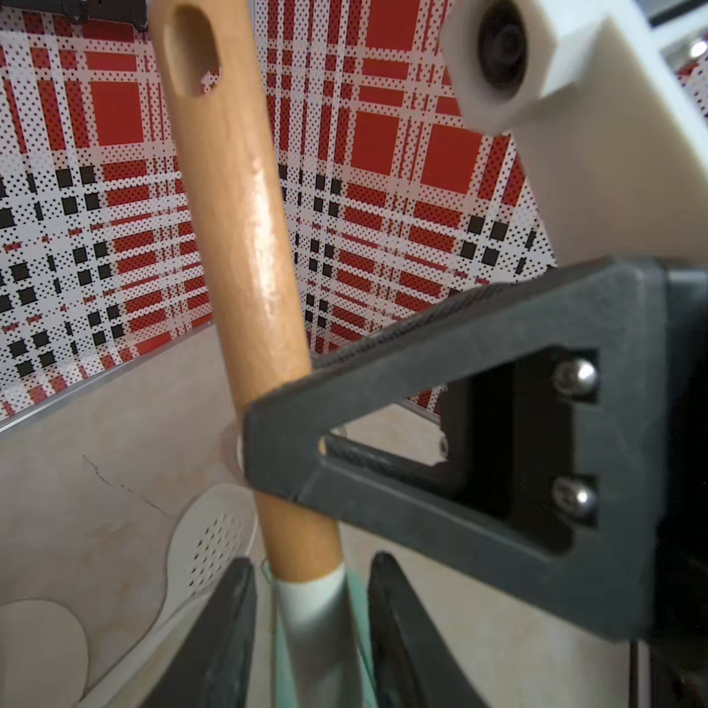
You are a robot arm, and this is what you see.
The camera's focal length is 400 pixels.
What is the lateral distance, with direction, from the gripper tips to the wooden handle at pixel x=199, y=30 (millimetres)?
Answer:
21 millimetres to the left
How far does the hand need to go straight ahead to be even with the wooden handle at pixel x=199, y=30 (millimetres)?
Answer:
29 millimetres
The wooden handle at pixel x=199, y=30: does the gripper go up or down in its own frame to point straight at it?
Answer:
up
